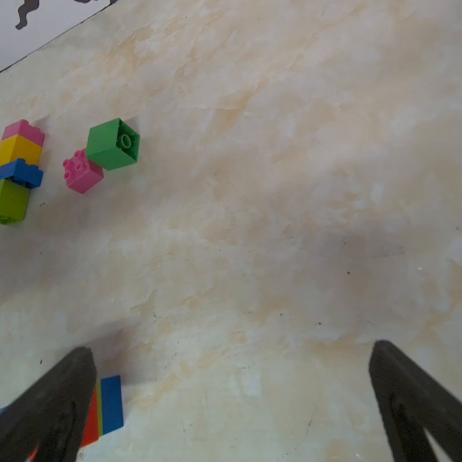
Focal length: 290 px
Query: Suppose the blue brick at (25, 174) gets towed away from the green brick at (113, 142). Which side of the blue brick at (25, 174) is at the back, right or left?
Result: right
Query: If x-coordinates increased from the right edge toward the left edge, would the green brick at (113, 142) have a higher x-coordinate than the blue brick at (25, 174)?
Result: no
